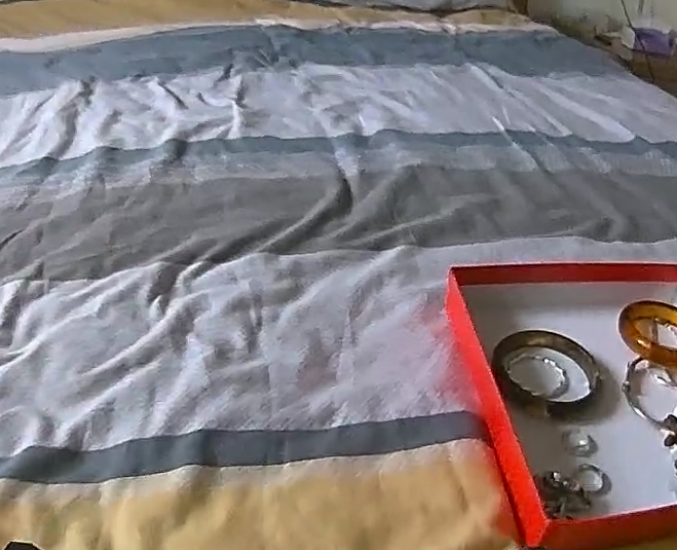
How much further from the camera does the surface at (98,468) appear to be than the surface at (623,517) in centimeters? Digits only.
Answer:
4.3
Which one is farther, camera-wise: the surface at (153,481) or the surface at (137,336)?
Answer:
surface at (137,336)
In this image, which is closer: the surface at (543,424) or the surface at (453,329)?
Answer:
surface at (543,424)
